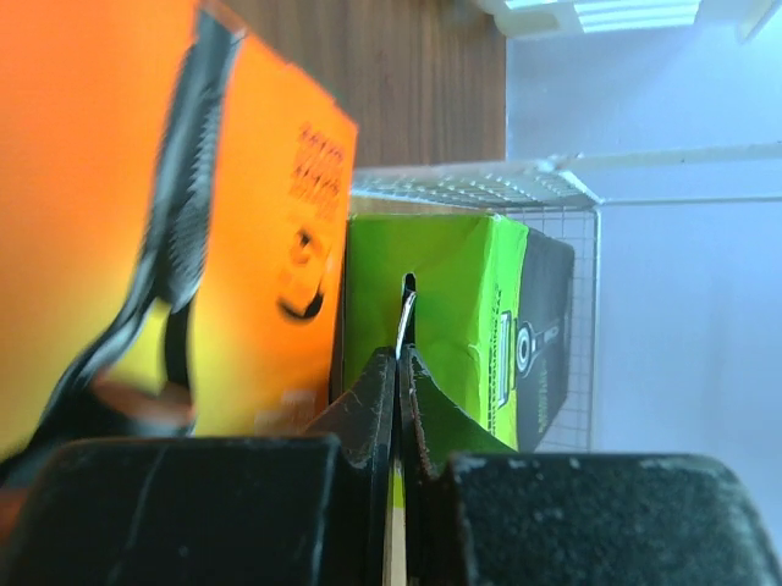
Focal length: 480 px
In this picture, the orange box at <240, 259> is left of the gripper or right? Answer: To line up with the orange box at <240, 259>, the gripper must shift left.
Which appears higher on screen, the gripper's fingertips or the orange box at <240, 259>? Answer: The orange box at <240, 259> is higher in the camera image.
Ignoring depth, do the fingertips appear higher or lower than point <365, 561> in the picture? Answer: In the picture, the fingertips appear higher than point <365, 561>.
